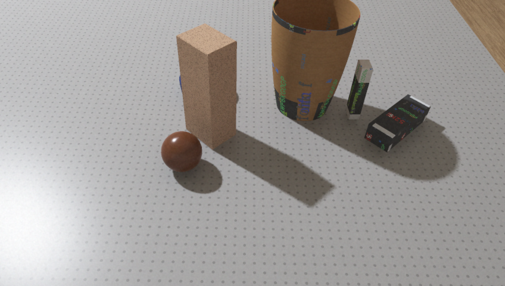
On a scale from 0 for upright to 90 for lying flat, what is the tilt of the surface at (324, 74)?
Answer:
5°
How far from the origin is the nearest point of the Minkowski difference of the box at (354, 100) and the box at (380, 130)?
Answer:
2.4 centimetres
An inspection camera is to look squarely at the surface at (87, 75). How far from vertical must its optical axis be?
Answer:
0°
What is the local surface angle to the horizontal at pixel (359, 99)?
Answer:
90°
